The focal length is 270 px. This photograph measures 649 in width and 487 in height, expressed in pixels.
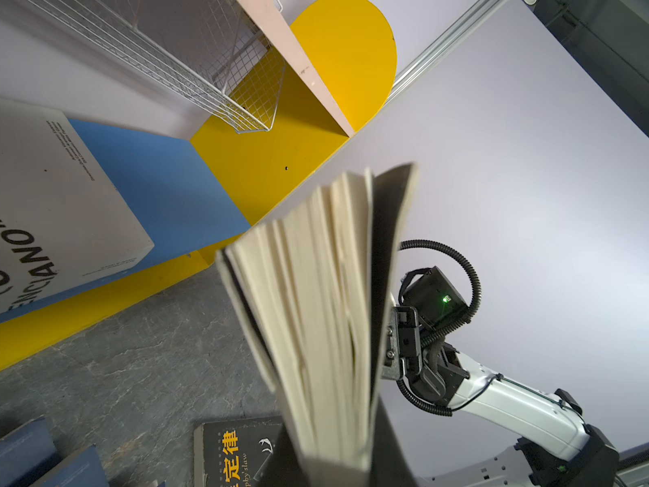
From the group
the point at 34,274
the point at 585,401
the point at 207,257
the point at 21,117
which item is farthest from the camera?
the point at 585,401

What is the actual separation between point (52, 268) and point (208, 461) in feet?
1.017

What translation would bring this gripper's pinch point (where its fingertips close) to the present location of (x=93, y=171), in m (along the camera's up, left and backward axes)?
(0.115, 0.226, -0.174)

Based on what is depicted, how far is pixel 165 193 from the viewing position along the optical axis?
406mm

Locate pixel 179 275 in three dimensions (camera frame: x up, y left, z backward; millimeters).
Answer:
(-55, 271, -518)

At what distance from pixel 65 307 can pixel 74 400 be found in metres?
0.105

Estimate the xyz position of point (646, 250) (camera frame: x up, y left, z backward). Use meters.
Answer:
(-0.016, -0.758, -0.626)

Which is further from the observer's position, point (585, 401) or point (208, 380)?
point (585, 401)

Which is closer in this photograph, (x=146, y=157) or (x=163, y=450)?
(x=163, y=450)

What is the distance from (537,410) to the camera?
374 millimetres

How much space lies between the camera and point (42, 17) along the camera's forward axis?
340 millimetres

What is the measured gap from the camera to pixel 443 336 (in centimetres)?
36.4

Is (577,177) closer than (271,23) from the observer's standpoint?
No

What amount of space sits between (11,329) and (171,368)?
18.4 centimetres

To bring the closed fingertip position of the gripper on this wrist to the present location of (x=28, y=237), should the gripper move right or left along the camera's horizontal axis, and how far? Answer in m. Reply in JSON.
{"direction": "left", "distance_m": 0.213}

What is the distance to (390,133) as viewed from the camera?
32.61 inches

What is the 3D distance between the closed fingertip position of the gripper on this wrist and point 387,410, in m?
0.859

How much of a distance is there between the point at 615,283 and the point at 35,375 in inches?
42.29

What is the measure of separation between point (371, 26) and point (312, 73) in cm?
31.4

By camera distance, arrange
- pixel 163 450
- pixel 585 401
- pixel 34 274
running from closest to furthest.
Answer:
pixel 34 274 < pixel 163 450 < pixel 585 401

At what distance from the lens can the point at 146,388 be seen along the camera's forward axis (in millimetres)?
379

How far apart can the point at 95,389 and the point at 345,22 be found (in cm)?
59.3

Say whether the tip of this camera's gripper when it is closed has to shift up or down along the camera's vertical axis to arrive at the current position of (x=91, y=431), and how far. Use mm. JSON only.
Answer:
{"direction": "down", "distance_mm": 146}

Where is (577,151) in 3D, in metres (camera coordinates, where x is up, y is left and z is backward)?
(0.216, -0.636, -0.672)

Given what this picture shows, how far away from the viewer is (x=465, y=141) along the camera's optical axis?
759mm

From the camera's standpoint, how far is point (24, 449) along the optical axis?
0.252m

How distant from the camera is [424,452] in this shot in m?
0.789
